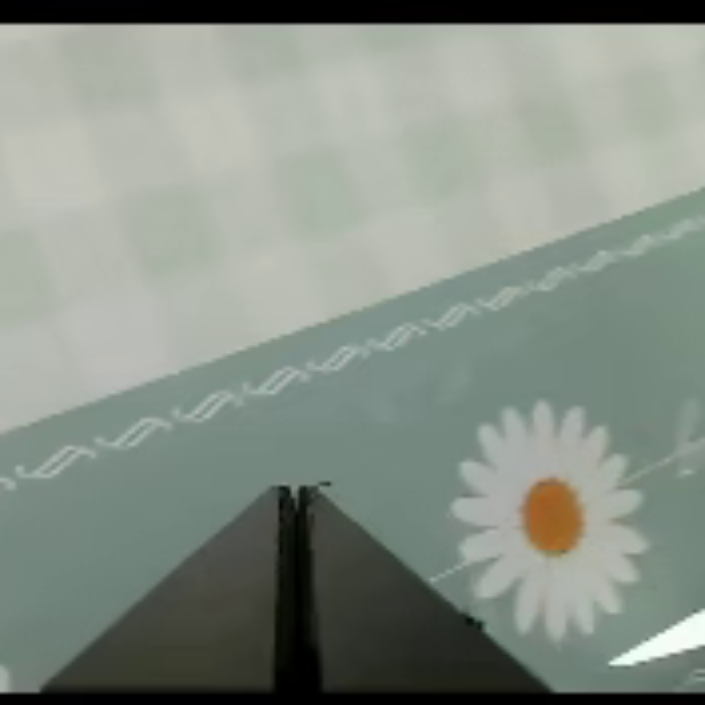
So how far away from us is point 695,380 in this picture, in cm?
~56.8 centimeters
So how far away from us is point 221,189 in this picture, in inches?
~17.3 inches
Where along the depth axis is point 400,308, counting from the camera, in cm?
~47.8 centimeters
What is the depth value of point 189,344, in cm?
~41.9 centimeters
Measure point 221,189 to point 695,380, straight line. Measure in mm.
~304 millimeters
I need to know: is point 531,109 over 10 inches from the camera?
Yes
